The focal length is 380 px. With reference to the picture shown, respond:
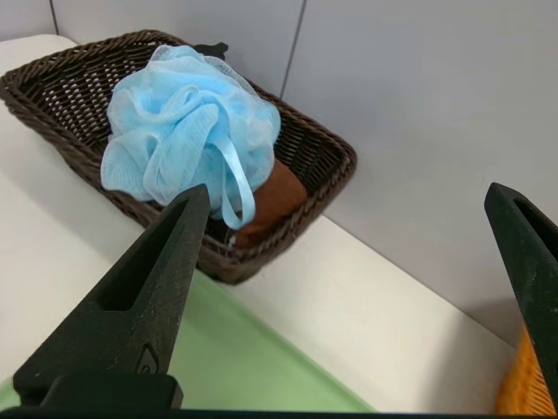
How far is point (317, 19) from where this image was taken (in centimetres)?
34.3

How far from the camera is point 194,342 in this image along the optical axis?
1.069 feet

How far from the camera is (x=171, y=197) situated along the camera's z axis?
11.02 inches

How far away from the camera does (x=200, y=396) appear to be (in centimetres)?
29.8

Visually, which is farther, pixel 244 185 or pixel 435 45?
pixel 435 45

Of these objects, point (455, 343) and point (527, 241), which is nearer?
point (527, 241)

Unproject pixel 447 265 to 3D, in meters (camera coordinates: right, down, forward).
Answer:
(0.181, 0.060, 0.389)

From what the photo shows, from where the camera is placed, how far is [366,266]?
42.3cm

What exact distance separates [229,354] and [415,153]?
0.812 feet

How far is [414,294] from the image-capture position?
16.10 inches

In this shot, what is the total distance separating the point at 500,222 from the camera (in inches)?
4.10

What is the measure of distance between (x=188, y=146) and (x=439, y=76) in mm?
209

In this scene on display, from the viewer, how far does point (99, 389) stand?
58 millimetres

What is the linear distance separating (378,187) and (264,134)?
15.7 cm

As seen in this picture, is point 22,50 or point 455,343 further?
point 22,50

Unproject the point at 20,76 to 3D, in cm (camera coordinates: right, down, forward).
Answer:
(-22.8, -11.8, 35.5)

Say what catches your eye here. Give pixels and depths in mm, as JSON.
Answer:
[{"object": "brown towel", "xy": [272, 201], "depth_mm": 347}]

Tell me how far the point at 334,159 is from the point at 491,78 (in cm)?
15.9
